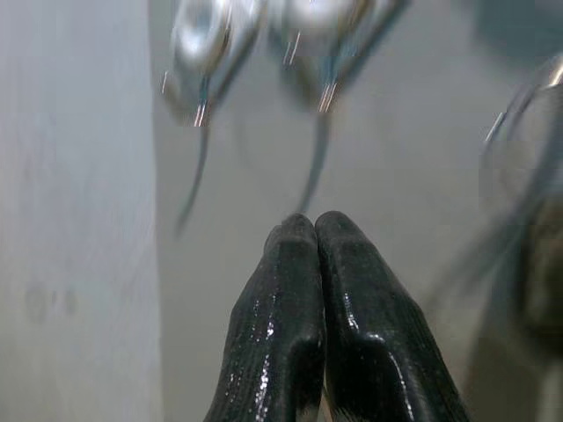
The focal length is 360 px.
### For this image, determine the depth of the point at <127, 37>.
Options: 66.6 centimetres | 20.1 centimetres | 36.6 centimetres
20.1 centimetres

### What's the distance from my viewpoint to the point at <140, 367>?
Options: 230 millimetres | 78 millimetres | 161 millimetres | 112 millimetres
230 millimetres

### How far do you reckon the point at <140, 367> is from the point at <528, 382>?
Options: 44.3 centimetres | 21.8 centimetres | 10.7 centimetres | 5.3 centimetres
21.8 centimetres

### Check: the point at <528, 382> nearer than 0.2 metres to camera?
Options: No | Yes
Yes

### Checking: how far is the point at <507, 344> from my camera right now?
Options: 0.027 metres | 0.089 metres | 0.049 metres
0.089 metres

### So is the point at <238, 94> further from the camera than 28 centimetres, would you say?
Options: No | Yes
No

